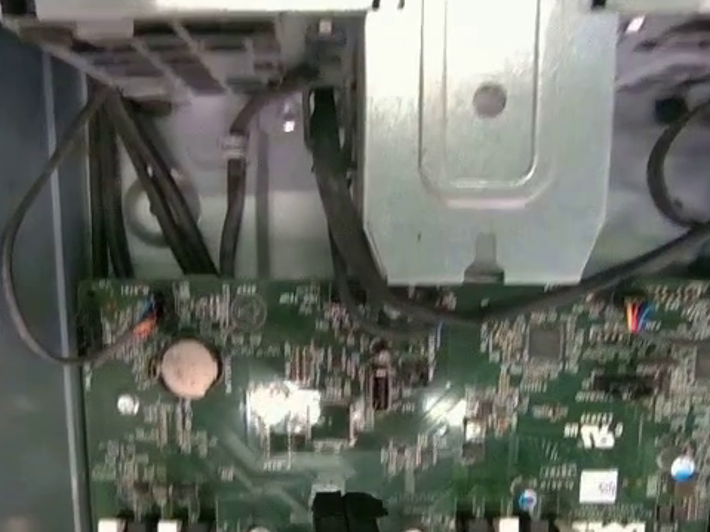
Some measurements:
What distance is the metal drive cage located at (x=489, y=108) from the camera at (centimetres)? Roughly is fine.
Approximately 12 cm

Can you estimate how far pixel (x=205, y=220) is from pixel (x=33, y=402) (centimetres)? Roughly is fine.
Approximately 8 cm

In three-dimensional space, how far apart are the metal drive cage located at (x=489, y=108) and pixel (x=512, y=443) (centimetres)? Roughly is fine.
Approximately 14 cm

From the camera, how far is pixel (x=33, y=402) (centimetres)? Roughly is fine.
Approximately 17 cm

